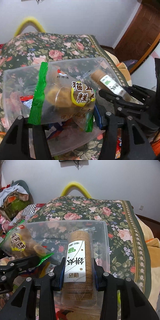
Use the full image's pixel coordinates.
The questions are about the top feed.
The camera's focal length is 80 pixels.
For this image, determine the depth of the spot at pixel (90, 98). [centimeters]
8.8
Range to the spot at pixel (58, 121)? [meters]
0.069
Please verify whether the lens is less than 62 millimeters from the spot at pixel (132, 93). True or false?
false
